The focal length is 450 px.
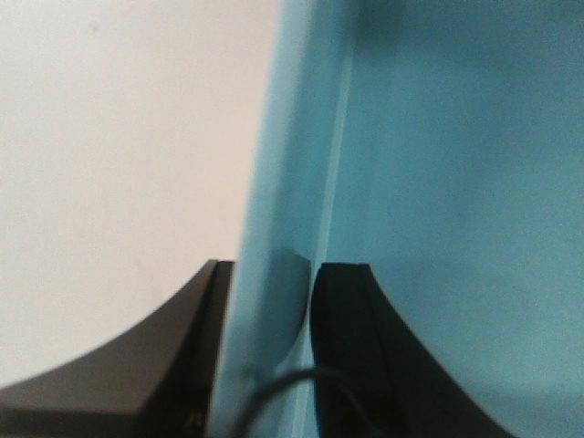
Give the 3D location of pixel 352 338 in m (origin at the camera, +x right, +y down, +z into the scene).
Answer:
(0.013, 0.025, 0.083)

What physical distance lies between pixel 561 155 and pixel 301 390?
14.1 centimetres

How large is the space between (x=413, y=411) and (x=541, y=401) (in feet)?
0.493

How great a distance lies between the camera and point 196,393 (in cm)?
7.3

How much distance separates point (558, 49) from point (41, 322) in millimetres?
245

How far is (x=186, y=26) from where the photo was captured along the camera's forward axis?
193 mm

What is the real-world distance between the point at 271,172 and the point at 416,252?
0.068m

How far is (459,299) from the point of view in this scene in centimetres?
17.7

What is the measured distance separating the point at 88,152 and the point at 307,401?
14.5 cm

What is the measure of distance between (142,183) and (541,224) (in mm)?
164

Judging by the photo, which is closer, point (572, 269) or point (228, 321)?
point (228, 321)

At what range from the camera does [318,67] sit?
0.177m

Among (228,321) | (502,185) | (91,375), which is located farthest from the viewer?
(502,185)

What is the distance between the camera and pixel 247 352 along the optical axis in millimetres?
80

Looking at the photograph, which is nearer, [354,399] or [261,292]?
[354,399]

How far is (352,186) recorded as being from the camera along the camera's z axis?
0.188 metres

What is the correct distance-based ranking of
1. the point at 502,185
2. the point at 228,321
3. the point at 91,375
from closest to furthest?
the point at 91,375 → the point at 228,321 → the point at 502,185

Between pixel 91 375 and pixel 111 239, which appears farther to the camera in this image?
pixel 111 239

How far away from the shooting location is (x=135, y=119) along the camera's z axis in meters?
0.199

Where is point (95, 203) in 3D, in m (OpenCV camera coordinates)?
(-0.083, 0.002, 0.202)

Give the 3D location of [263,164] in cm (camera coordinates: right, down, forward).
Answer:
(-0.8, -1.5, 20.3)

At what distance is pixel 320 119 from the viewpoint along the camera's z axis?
0.591 feet

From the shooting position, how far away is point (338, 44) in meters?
0.183
